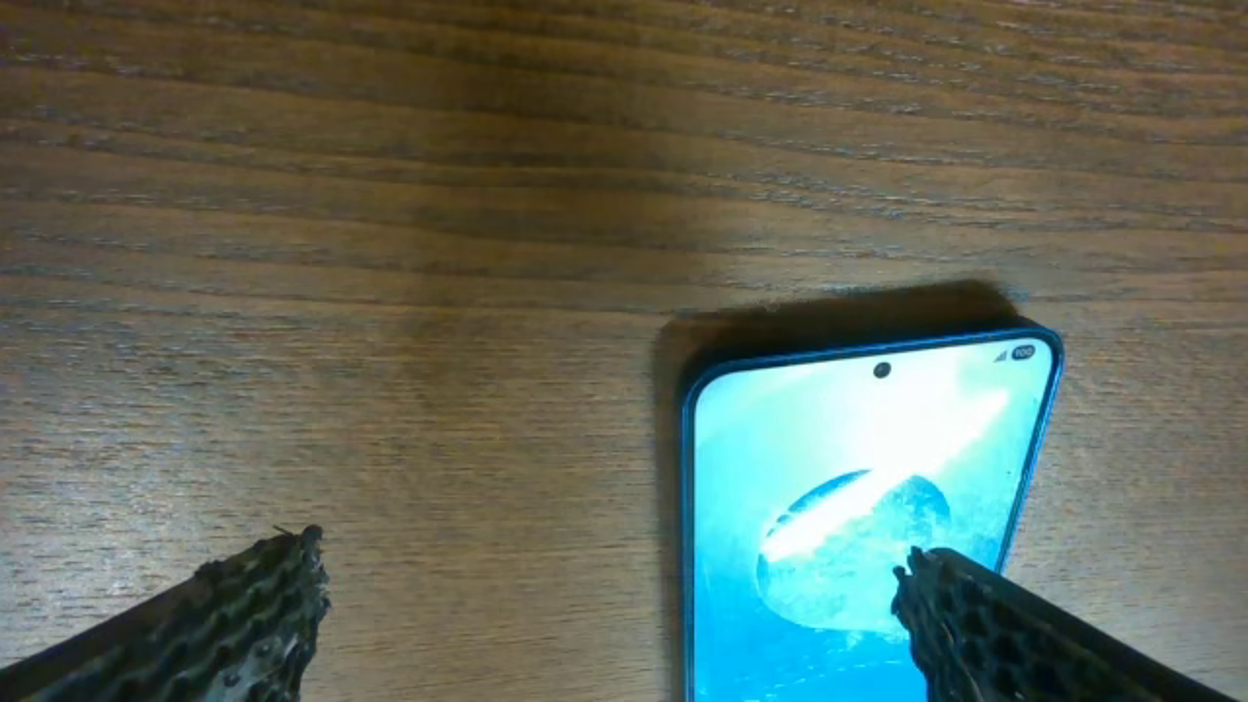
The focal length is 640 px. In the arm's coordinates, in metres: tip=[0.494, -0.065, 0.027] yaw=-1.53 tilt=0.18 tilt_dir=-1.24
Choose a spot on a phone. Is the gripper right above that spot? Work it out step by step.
Phone: pixel (860, 449)
Going straight down, the gripper lands at: (592, 456)
Offset right in the picture ≈ 0.052 m
Offset up in the picture ≈ 0.003 m
Picture right, in the arm's axes = (cos(yaw), sin(yaw)) = (cos(-1.53), sin(-1.53)) = (0.041, -0.999)
Picture up, in the arm's axes = (-sin(yaw), cos(yaw)) = (0.999, 0.041)
Move = offset right × picture right + offset up × picture up = 0.052 × (0.041, -0.999) + 0.003 × (0.999, 0.041) = (0.005, -0.052) m
Target = tip + move = (0.494, -0.065) + (0.005, -0.052) = (0.499, -0.117) m
Distance to move = √(0.005² + (-0.052)²) = 0.052 m
Lined up (within 0.02 m)? 0.052 ≥ 0.02, so no
